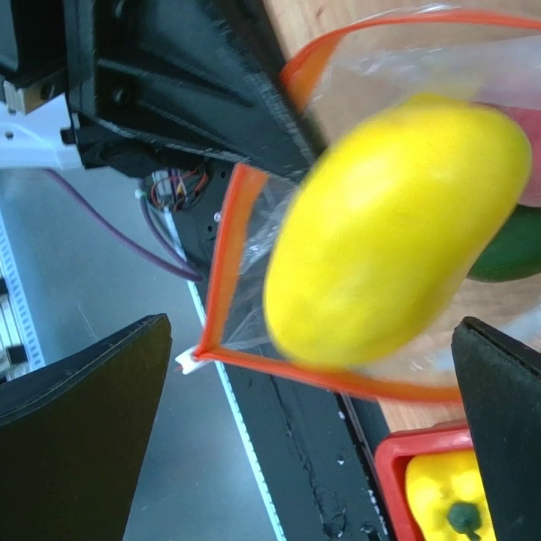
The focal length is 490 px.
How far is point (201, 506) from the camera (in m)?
0.549
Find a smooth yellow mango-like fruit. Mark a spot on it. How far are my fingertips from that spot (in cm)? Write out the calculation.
Where the fingertips would meet: at (308, 325), depth ≈ 14.9 cm
Smooth yellow mango-like fruit: at (408, 196), depth ≈ 13.8 cm
Forward = object depth − fingertip depth = 13.8 − 14.9 = -1.1 cm
Right of the fingertips ≈ 2.9 cm
Down from the fingertips ≈ -3.8 cm
Total distance = √(forward² + right² + down²) = √((-1.1)² + 2.9² + (-3.8)²) = 4.9 cm
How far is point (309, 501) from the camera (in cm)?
46.3
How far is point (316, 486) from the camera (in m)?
0.459
